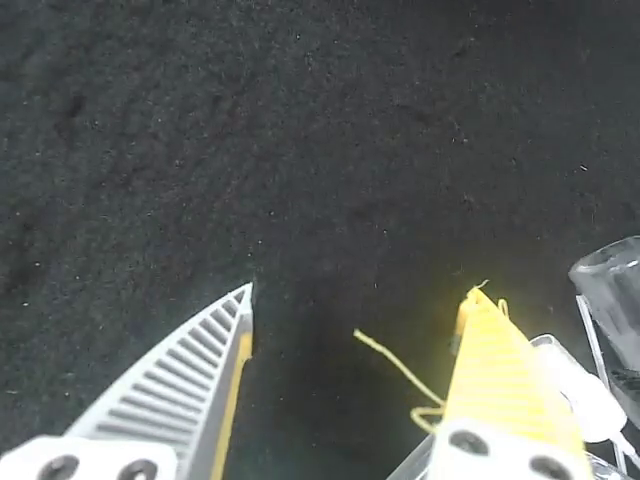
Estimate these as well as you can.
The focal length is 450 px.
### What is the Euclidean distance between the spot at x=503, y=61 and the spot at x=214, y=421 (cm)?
22.1 cm

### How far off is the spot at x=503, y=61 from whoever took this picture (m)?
0.231 m

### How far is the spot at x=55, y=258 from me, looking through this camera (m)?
0.163 m

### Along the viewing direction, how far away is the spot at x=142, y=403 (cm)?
8.6 cm

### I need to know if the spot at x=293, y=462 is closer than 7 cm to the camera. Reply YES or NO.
NO

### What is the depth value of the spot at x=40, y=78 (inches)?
7.0 in

